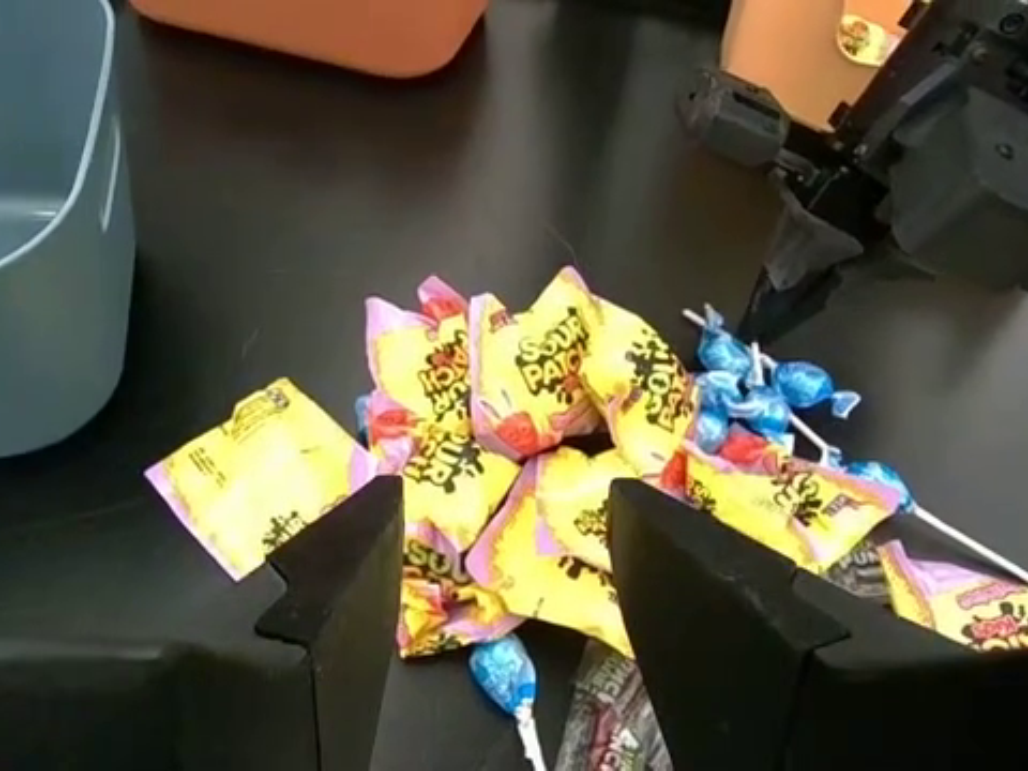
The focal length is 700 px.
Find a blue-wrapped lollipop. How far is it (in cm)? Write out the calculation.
Position in the image: (802, 378)
Endpoints: (773, 370), (852, 409)
Size in pixels = √((852 - 773)² + (409 - 370)²) = 88 px
Actual size ≈ 4.0 cm
Distance = focal length × actual size / size in pixels = 700 × 4.0 / 88 = 31.8 cm
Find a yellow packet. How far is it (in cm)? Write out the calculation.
Position in the image: (262, 474)
Endpoints: (189, 528), (330, 419)
Size in pixels = √((330 - 189)² + (528 - 419)²) = 178 px
Actual size ≈ 7.0 cm
Distance = focal length × actual size / size in pixels = 700 × 7.0 / 178 = 27.5 cm
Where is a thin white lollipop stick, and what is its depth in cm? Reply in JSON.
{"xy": [924, 515], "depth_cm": 29.4}
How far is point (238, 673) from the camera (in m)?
0.045
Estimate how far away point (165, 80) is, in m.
0.456
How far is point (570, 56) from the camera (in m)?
0.506
